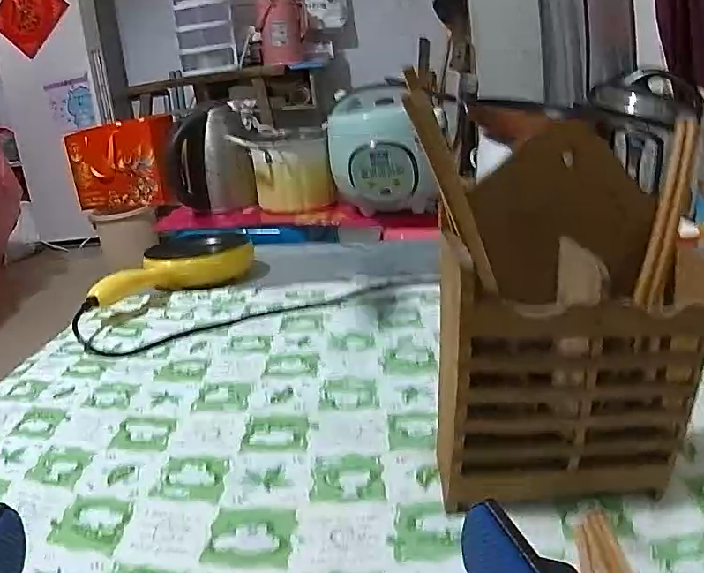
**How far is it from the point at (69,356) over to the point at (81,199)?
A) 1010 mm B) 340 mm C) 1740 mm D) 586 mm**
C) 1740 mm

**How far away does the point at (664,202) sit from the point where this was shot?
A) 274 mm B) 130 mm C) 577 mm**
A) 274 mm

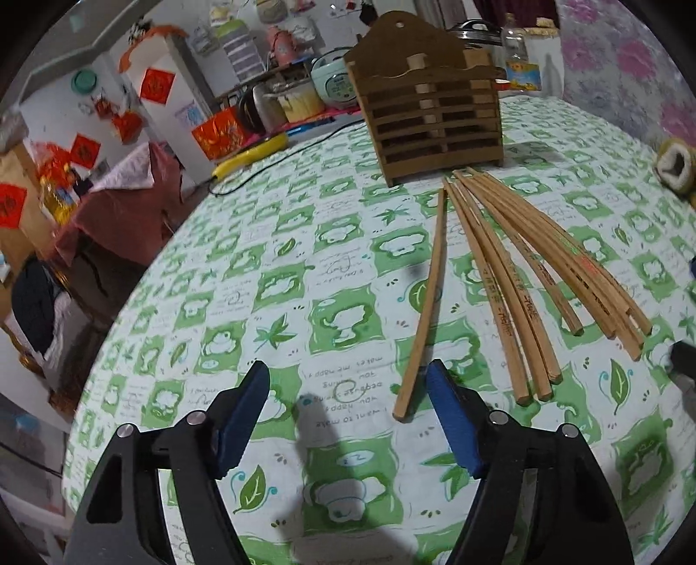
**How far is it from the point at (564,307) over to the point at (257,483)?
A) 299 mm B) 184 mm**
B) 184 mm

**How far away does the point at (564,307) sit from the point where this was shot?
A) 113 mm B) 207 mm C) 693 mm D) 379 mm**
A) 113 mm

